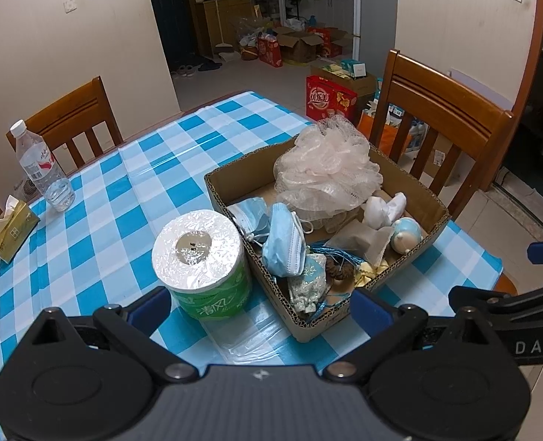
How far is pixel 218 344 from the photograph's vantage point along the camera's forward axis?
1.016ft

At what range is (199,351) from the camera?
304 mm

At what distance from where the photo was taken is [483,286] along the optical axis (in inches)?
12.63

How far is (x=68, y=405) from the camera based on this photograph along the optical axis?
36 mm

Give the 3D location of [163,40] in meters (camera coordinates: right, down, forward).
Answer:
(-1.457, -2.478, 2.999)

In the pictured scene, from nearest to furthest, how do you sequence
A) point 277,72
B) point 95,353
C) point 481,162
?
point 95,353 < point 481,162 < point 277,72

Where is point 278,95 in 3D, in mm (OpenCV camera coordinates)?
(75, -1143, 2352)

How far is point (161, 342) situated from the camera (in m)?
0.31

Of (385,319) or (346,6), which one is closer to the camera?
(385,319)

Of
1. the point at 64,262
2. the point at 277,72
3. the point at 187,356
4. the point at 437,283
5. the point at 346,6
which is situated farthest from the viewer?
the point at 346,6

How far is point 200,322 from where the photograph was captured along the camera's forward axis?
1.076ft

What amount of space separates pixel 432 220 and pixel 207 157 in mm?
432

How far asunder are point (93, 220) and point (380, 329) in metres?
0.53

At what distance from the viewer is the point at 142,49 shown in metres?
1.60

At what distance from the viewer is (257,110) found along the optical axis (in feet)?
2.15

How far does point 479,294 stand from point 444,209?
243 mm

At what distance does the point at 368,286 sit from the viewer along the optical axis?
0.27m

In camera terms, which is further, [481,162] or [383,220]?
[481,162]

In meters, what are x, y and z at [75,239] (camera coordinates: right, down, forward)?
(-0.371, 0.034, 0.429)

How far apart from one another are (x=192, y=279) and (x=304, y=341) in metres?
0.15

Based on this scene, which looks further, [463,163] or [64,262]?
[463,163]

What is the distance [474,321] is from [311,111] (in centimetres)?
211.1

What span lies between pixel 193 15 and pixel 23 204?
3848 millimetres
